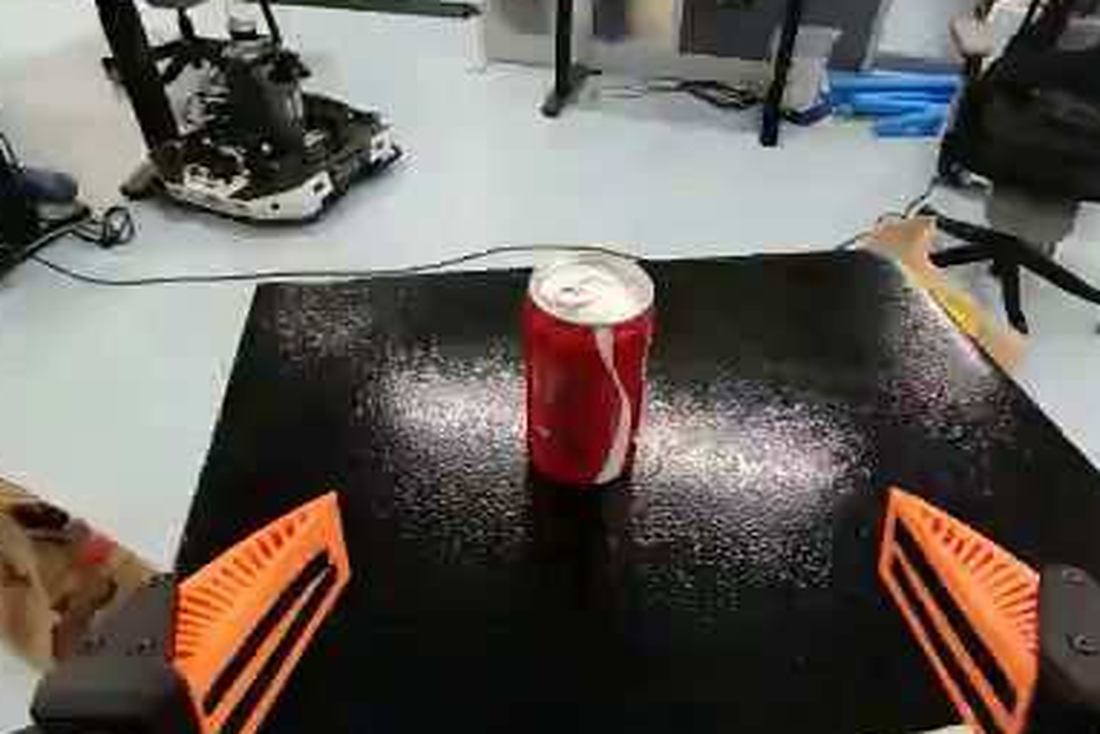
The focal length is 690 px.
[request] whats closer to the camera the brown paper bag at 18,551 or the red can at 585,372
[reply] The red can is nearer the lens.
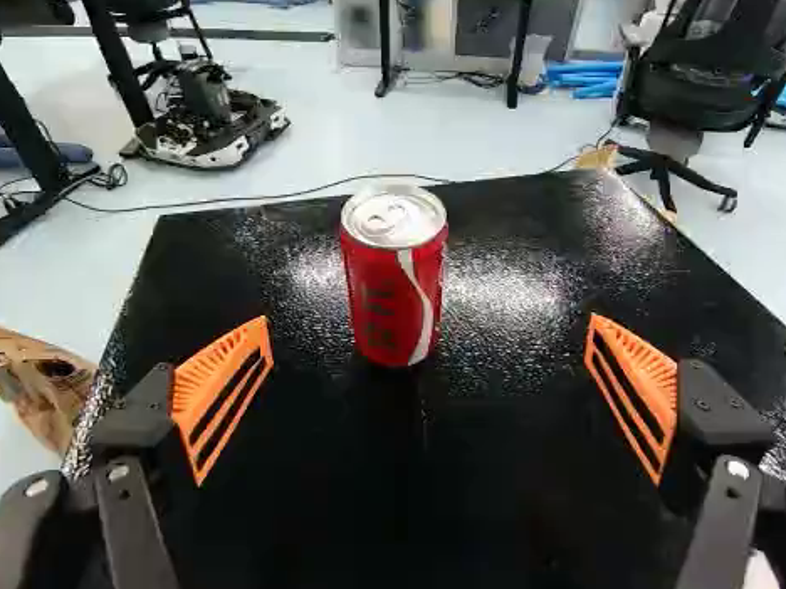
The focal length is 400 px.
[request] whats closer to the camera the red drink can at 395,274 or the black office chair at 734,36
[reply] The red drink can is nearer the lens.
